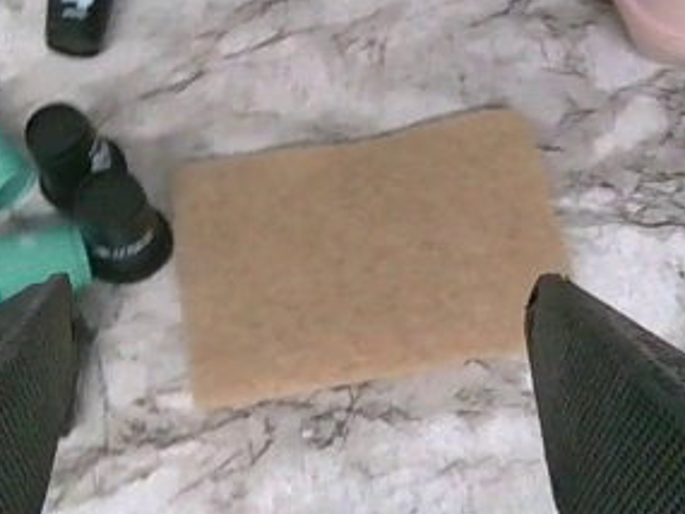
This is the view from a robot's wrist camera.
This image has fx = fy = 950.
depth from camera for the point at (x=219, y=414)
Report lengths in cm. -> 34.9cm
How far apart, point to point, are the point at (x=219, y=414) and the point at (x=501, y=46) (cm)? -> 20.0cm
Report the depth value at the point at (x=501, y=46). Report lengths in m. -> 0.414m
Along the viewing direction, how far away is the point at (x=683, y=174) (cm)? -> 38.8cm
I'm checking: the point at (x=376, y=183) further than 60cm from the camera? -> nope
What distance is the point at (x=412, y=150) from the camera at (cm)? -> 38.7cm
